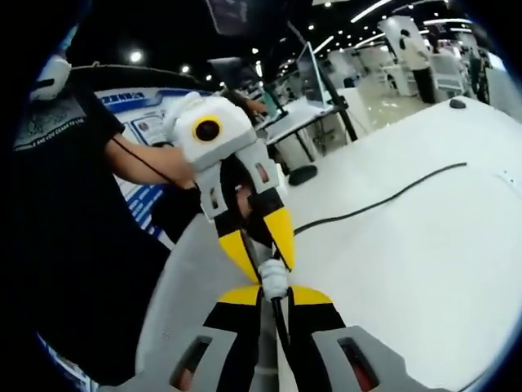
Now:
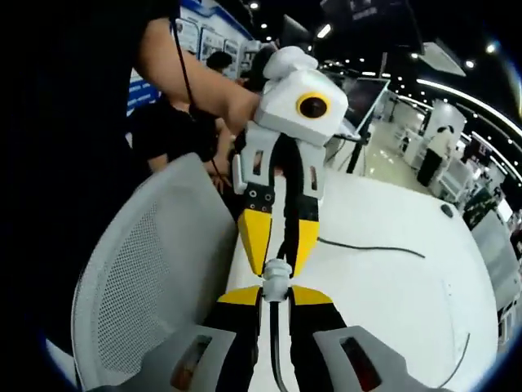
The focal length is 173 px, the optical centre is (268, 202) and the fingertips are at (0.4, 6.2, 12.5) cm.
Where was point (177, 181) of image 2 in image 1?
[197, 240]
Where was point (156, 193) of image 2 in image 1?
[184, 255]
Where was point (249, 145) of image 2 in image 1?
[203, 190]
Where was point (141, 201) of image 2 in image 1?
[173, 265]
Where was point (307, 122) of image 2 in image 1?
[217, 141]
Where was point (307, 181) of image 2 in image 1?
[257, 180]
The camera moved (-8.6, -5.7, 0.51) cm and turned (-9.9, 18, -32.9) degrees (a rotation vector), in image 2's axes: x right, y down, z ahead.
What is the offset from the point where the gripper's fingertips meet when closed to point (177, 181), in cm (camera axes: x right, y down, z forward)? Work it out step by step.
In image 1: (197, 240)
Lens distortion: small
Corrected for the turn = (197, 240) rotated by (9.9, -18, 32.9) degrees = (121, 144)
Shift in x = 121 - 177 = -56 px
Pixels from centre = 121 - 268 = -147 px
Depth = (focal length * move right - pixels from centre * move ahead) / shift = (173 * (-8.6) - (-147) * 0.51) / (-56) = (-1487.8 - (-74.97)) / (-56) = -1412.83 / (-56) = 25.2 cm
Right of the camera ≈ -14.8 cm
Down from the camera ≈ -3.4 cm
Offset = (right, down, depth) - fingertips = (-14.8, -3.4, 25.2) - (0.4, 6.2, 12.5) = (-15.2, -9.6, 12.7) cm
Between the fingers? no
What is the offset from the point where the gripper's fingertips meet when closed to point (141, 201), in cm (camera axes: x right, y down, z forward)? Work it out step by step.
In image 1: (173, 265)
Lens distortion: large, but it has little effect on this depth
Corrected for the turn = (173, 265) rotated by (9.9, -18, 32.9) degrees = (72, 152)
Shift in x = 72 - 141 = -69 px
Pixels from centre = 72 - 268 = -196 px
Depth = (focal length * move right - pixels from centre * move ahead) / shift = (173 * (-8.6) - (-196) * 0.51) / (-69) = (-1487.8 - (-99.96)) / (-69) = -1387.84 / (-69) = 20.1 cm
Right of the camera ≈ -18.4 cm
Down from the camera ≈ -0.2 cm
Offset = (right, down, depth) - fingertips = (-18.4, -0.2, 20.1) - (0.4, 6.2, 12.5) = (-18.8, -6.4, 7.6) cm
Between the fingers? no
